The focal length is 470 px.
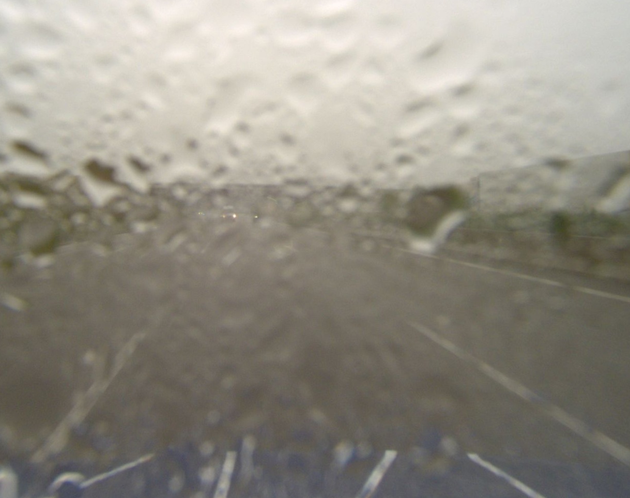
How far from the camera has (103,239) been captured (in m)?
29.1

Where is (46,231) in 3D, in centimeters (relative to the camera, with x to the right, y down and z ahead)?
(-1943, -118, 3088)

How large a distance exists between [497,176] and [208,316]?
31820 mm

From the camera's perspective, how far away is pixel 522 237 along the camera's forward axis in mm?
13295

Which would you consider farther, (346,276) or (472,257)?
(472,257)

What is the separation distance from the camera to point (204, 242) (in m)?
24.5

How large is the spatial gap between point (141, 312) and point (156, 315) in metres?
0.49

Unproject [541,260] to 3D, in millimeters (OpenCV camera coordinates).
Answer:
(5123, 223, 12301)

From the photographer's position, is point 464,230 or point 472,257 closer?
point 472,257

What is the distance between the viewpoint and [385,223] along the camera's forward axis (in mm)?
24426

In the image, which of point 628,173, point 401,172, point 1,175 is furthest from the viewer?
point 1,175

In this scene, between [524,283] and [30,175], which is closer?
[524,283]

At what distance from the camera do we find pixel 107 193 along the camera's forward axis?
69.3m

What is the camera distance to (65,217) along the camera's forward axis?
36.7 m

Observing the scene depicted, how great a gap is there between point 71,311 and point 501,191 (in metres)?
32.4

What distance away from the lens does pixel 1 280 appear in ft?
37.2

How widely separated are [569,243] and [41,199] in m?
39.5

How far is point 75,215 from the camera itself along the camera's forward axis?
39524 millimetres

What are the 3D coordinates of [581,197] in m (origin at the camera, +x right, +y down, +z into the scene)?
(13.58, -2.84, 27.72)

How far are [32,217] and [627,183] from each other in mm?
35392

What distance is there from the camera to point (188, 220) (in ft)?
12.9

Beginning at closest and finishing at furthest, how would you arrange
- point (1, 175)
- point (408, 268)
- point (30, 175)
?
point (408, 268) → point (1, 175) → point (30, 175)

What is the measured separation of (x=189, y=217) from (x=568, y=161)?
28823 millimetres
